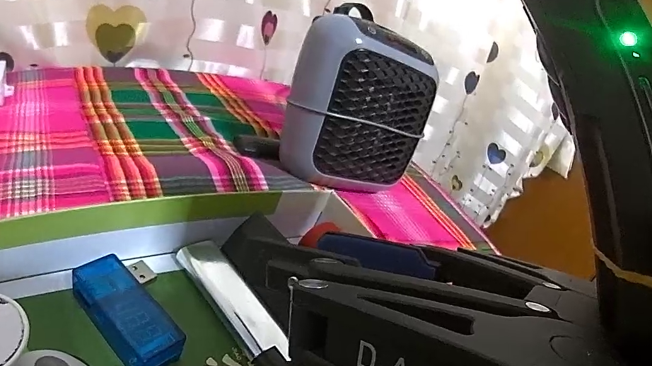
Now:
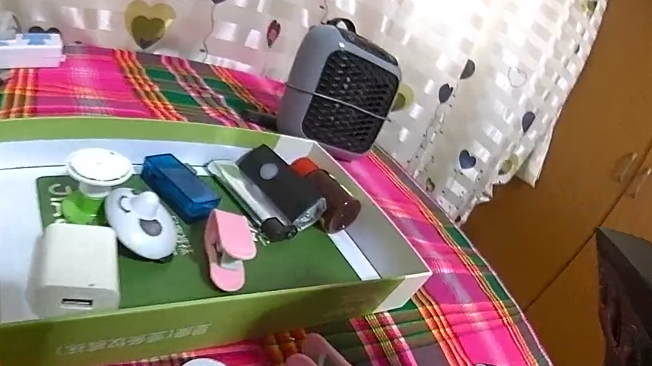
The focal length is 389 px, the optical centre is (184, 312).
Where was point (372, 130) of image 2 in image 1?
[404, 153]
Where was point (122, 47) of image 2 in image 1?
[87, 64]
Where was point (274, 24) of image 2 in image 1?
[269, 16]
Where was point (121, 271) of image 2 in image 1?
out of view
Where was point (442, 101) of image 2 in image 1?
[469, 91]
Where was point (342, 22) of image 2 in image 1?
[354, 8]
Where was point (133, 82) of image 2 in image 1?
[92, 113]
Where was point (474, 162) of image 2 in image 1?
[504, 156]
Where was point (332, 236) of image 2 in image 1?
hidden
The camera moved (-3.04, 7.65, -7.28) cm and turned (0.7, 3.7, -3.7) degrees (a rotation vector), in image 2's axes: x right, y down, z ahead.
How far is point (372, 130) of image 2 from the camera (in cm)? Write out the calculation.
Match in image 1: (404, 153)
Lens distortion: too large to triangulate
Depth: about 33.3 cm
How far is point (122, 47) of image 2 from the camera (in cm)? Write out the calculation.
Match in image 1: (87, 64)
Lens distortion: too large to triangulate
Depth: about 43.7 cm
